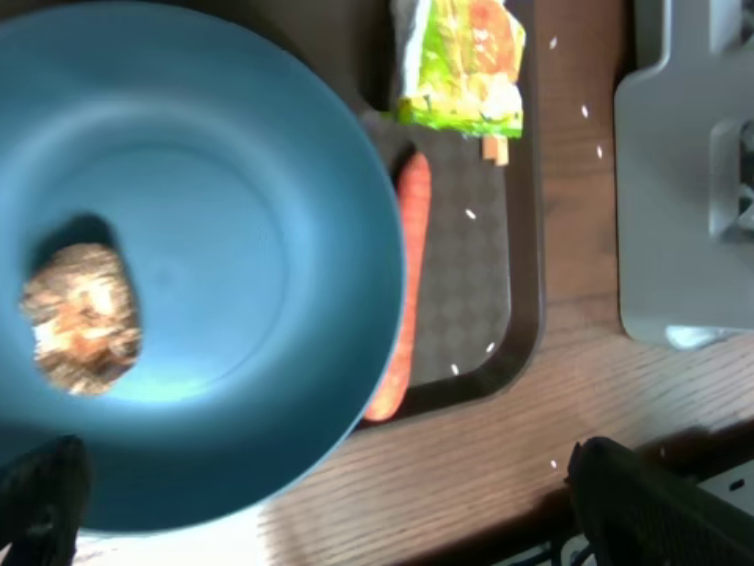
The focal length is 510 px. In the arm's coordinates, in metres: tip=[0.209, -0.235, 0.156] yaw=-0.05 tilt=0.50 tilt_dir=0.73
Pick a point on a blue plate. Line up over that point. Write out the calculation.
Blue plate: at (120, 112)
Spot straight below the gripper: (212, 319)
Gap right in the image ≈ -0.038 m
Gap up in the image ≈ 0.092 m
Image right, in the arm's axes = (cos(yaw), sin(yaw)) = (cos(-0.05), sin(-0.05)) = (0.999, -0.050)
Image up, in the arm's axes = (-sin(yaw), cos(yaw)) = (0.050, 0.999)
Move = gap right · image right + gap up · image up = -0.038 · (0.999, -0.050) + 0.092 · (0.050, 0.999) = (-0.033, 0.094) m
Target = tip + move = (0.209, -0.235) + (-0.033, 0.094) = (0.176, -0.141) m
Length of the move = √((-0.033)² + 0.094²) = 0.100 m
Lined up to begin with (within 0.02 m)? 0.100 ≥ 0.02, so no
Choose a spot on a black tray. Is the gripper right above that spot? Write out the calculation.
Black tray: at (483, 277)
Spot straight below the gripper: (212, 319)
Gap right in the image ≈ 0.154 m
Gap up in the image ≈ 0.016 m
Image right, in the arm's axes = (cos(yaw), sin(yaw)) = (cos(-0.05), sin(-0.05)) = (0.999, -0.050)
Image up, in the arm's axes = (-sin(yaw), cos(yaw)) = (0.050, 0.999)
Move = gap right · image right + gap up · image up = 0.154 · (0.999, -0.050) + 0.016 · (0.050, 0.999) = (0.155, 0.008) m
Target = tip + move = (0.209, -0.235) + (0.155, 0.008) = (0.364, -0.227) m
Length of the move = √(0.155² + 0.008²) = 0.155 m
Lined up (within 0.02 m)? 0.155 ≥ 0.02, so no
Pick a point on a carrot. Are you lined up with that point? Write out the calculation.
Carrot: at (417, 178)
Spot straight below the gripper: (212, 319)
Gap right in the image ≈ 0.102 m
Gap up in the image ≈ 0.069 m
Image right, in the arm's axes = (cos(yaw), sin(yaw)) = (cos(-0.05), sin(-0.05)) = (0.999, -0.050)
Image up, in the arm's axes = (-sin(yaw), cos(yaw)) = (0.050, 0.999)
Move = gap right · image right + gap up · image up = 0.102 · (0.999, -0.050) + 0.069 · (0.050, 0.999) = (0.105, 0.064) m
Target = tip + move = (0.209, -0.235) + (0.105, 0.064) = (0.314, -0.171) m
Length of the move = √(0.105² + 0.064²) = 0.123 m
Lined up (within 0.02 m)? 0.123 ≥ 0.02, so no
